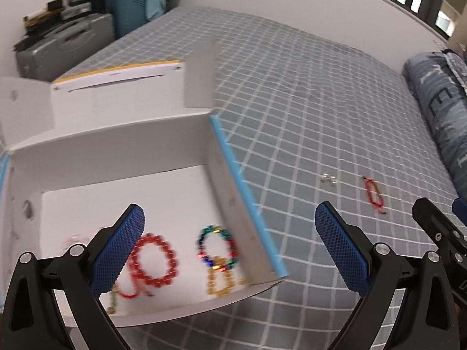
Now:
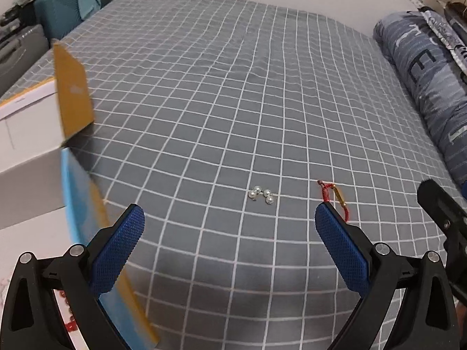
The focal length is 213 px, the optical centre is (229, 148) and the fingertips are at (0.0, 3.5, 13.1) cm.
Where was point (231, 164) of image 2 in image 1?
[306, 156]
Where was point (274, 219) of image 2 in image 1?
[337, 197]
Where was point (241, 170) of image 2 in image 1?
[312, 162]
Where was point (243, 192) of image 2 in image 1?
[315, 175]
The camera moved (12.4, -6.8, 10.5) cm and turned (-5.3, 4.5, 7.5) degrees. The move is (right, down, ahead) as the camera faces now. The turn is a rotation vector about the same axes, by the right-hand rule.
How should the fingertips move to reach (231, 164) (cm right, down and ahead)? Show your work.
In image 1: (306, 156)
Lens distortion: too large to triangulate
Depth by eye: about 34.1 cm
Right of the camera = (x - centre x) * depth / focal length = (231 - 229) * 34.1 / 213 = 0.3 cm
Down from the camera = (y - centre y) * depth / focal length = (164 - 148) * 34.1 / 213 = 2.6 cm
From the fingertips = (right, down, depth) - fingertips = (0.3, 2.6, 34.1) - (0.0, 3.5, 13.1) = (0.3, -0.9, 21.0) cm
Between the fingers? no
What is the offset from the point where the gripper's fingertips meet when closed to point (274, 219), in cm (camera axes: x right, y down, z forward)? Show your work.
In image 1: (337, 197)
Lens distortion: significant, but it mostly cancels in the depth
Corrected for the turn = (337, 197) rotated by (5.3, -4.5, -7.5) degrees = (319, 163)
Shift in y = 163 - 219 = -56 px
Pixels from centre = 163 - 148 = 15 px
Depth = (focal length * move down - pixels from centre * move ahead) / shift = (213 * (-6.8) - 15 * 10.5) / (-56) = (-1448.4 - 157.5) / (-56) = -1605.9 / (-56) = 28.7 cm
Right of the camera: about 6.5 cm
Down from the camera: about 10.1 cm
From the fingertips = (right, down, depth) - fingertips = (6.5, 10.1, 28.7) - (0.0, 3.5, 13.1) = (6.5, 6.6, 15.6) cm
Between the fingers? no
